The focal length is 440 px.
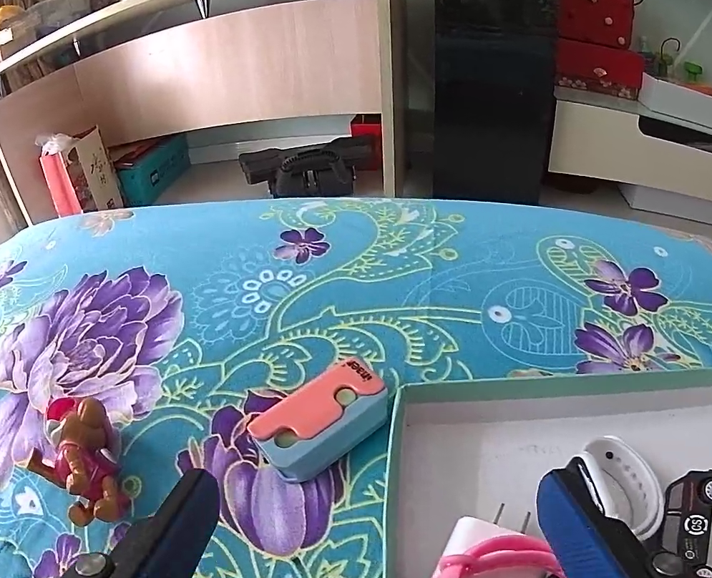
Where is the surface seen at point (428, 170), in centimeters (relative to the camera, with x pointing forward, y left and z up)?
(144.0, -24.2, 40.6)

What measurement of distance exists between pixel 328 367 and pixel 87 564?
7.72 inches

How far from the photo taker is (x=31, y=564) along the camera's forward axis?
0.15 metres

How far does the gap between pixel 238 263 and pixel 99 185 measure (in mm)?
1258

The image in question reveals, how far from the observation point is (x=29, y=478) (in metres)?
0.20

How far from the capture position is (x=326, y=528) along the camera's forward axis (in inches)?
6.97

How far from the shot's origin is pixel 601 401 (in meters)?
0.20

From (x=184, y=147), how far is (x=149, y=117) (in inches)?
9.96

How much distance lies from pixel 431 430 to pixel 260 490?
3.60 inches

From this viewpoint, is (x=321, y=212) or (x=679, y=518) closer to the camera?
(x=679, y=518)

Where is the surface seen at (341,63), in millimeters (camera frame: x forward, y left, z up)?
(1237, 50, 706)

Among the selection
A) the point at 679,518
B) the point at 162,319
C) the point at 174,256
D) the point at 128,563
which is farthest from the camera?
the point at 174,256

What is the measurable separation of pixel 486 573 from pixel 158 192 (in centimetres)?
167.9

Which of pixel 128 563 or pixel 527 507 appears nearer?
pixel 128 563

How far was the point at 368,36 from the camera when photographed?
1.17 metres

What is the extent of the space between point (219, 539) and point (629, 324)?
0.28m

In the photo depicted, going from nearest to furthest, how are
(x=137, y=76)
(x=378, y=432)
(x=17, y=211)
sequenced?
(x=378, y=432)
(x=17, y=211)
(x=137, y=76)

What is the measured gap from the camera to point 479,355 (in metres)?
0.25

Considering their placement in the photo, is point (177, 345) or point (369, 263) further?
point (369, 263)

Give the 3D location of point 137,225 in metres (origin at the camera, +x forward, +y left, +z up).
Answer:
(0.416, 0.227, 0.072)

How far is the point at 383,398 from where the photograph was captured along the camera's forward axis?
0.21 metres

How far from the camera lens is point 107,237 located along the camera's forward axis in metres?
0.41

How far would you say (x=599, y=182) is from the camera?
1326mm
